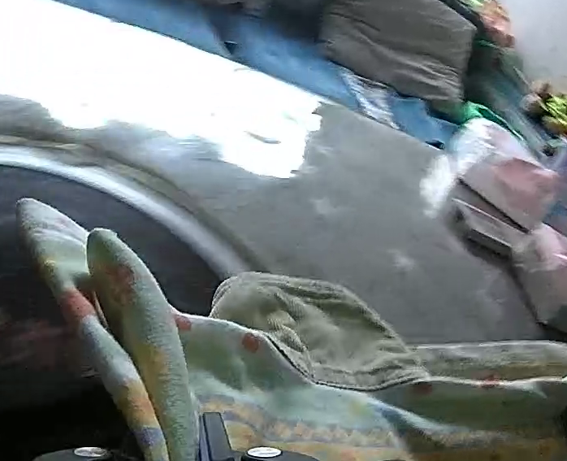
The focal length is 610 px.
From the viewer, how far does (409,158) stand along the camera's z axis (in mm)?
628

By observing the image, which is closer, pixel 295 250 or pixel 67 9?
pixel 295 250

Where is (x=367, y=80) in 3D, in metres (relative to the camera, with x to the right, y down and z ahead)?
(0.287, -0.493, 1.951)

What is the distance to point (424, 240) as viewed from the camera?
19.86 inches

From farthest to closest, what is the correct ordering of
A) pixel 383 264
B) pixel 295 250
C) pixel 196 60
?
pixel 196 60 > pixel 383 264 > pixel 295 250

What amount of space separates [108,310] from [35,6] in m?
0.392

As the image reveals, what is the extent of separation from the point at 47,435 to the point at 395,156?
0.478 m

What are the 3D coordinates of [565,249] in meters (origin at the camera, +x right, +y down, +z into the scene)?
(0.271, 0.013, 0.532)

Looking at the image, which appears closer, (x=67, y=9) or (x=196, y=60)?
(x=67, y=9)

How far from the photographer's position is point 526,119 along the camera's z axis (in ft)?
7.008

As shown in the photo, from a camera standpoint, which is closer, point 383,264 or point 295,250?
point 295,250

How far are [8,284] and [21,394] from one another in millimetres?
56

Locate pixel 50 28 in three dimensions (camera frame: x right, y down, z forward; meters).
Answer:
(-0.177, -0.163, 0.432)

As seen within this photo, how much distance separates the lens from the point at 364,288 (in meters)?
0.397

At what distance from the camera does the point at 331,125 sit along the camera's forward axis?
570mm

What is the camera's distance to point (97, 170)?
33.5 cm

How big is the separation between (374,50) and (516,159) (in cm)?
145.7

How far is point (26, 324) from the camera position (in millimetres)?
237

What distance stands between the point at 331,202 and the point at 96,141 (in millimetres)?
185

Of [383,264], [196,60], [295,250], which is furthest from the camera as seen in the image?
[196,60]

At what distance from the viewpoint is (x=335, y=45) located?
197.6 cm

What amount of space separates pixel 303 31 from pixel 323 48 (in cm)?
12.3

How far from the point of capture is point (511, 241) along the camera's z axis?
0.593 metres
